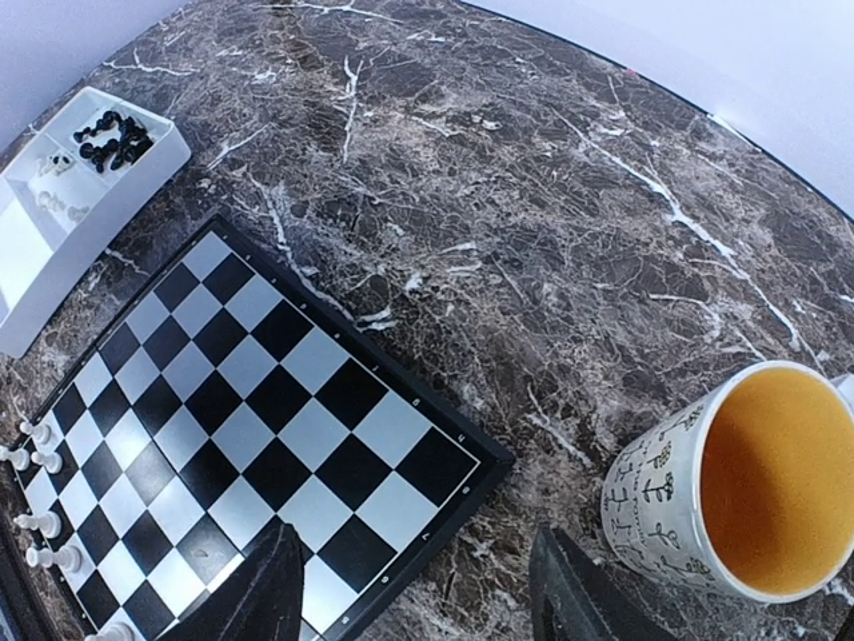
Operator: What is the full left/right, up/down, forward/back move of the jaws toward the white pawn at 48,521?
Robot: 0.253 m to the left, 0.134 m down, 0.080 m forward
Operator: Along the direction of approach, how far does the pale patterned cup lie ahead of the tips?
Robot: 0.071 m
